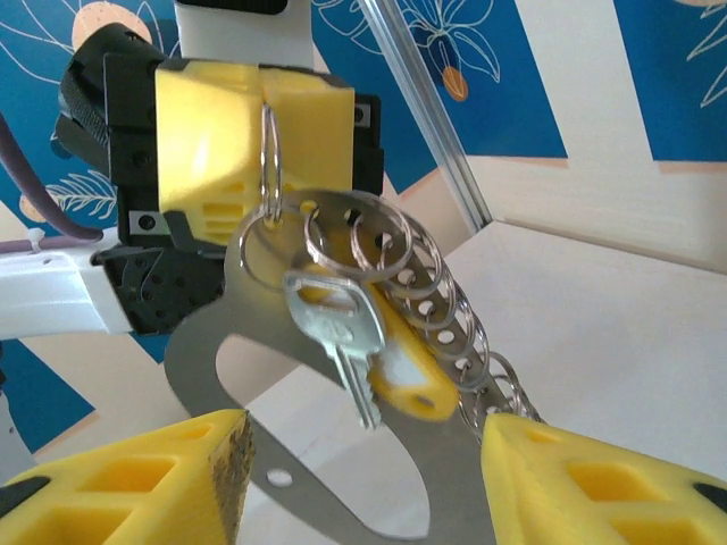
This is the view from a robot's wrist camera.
> please estimate depth for the silvery flat key at (339, 324)
[centimeters] Leave out the unit.
9.7
> Where along the depth axis is the surface at (705, 131), counting from the camera? [centimeters] Leave out the unit.
42.7
> Estimate the camera's range to the surface at (111, 124). [centimeters] Leave out the unit.
15.1
> What's the camera's distance to the surface at (644, 134)? [centimeters] Leave out the unit.
48.5
> From the camera's point of view, which is nearer: the surface at (185, 66) or the surface at (625, 81)?
surface at (185, 66)
> Give the depth of the surface at (268, 35) relative to the camera. [centimeters] Leave out the unit.
16.3
> What distance separates the surface at (464, 76) from the camera? [centimeters] Leave out the unit.
69.4
